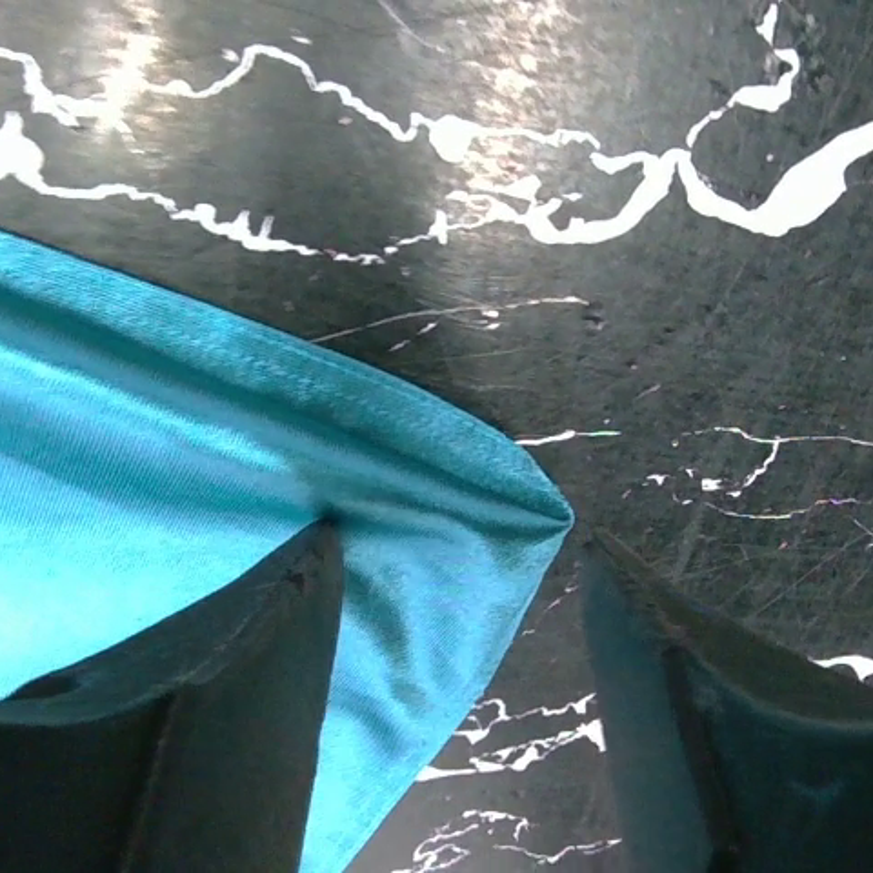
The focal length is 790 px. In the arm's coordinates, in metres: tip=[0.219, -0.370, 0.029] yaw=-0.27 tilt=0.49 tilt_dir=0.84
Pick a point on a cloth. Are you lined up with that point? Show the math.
Cloth: pixel (31, 444)
Going straight down, the gripper lands at: (446, 511)
Error right in the picture: about -0.072 m
Error up in the picture: about 0.021 m
Picture right, in the arm's axes = (cos(yaw), sin(yaw)) = (cos(-0.27), sin(-0.27)) = (0.964, -0.267)
Picture up, in the arm's axes = (-sin(yaw), cos(yaw)) = (0.267, 0.964)
Move = error right * picture right + error up * picture up = -0.072 * (0.964, -0.267) + 0.021 * (0.267, 0.964) = (-0.064, 0.039) m
Goal = tip + move = (0.219, -0.370) + (-0.064, 0.039) = (0.155, -0.331) m
Length of the move = sqrt((-0.064)^2 + 0.039^2) = 0.075 m
Lined up (within 0.02 m)? 0.075 >= 0.02, so no
